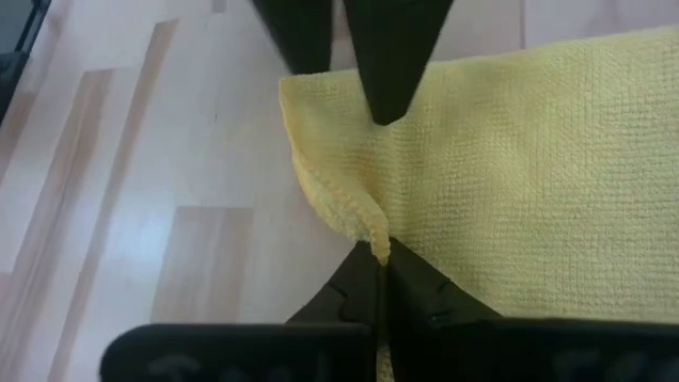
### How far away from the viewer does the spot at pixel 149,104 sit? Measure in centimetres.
16 cm

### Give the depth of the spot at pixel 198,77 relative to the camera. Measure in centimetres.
15 cm

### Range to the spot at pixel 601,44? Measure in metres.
0.10 m

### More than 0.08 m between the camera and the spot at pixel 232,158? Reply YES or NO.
YES

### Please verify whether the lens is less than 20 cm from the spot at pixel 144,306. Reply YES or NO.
YES

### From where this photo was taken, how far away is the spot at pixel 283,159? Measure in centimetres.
13 cm

